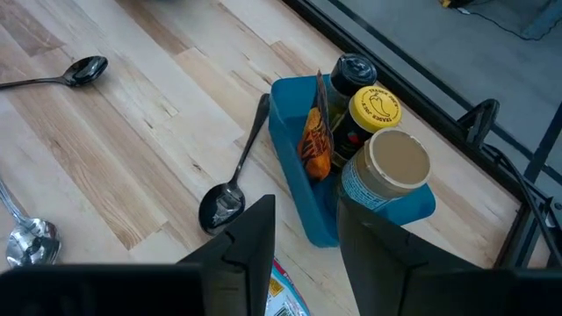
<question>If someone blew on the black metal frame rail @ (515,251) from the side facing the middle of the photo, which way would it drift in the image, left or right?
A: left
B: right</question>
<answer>B</answer>
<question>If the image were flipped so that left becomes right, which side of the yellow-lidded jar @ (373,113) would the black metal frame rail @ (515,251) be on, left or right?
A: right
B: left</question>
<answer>B</answer>
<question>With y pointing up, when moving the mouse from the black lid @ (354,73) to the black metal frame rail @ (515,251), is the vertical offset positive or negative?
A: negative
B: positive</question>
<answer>A</answer>
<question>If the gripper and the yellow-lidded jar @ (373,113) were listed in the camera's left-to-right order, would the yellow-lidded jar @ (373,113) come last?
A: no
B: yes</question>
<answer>B</answer>
